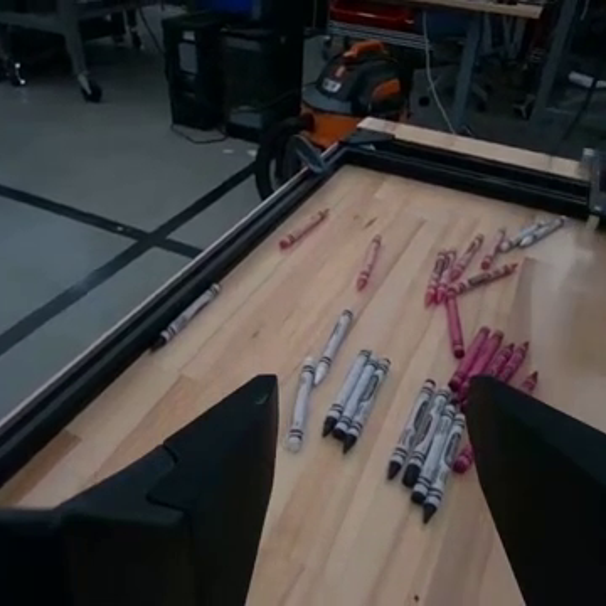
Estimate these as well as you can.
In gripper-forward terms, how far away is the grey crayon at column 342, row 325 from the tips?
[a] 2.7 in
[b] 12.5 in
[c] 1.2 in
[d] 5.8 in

b

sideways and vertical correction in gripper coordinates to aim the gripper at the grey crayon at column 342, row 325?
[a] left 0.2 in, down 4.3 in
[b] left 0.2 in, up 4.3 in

a

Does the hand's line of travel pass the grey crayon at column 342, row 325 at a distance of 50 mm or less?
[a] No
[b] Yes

a

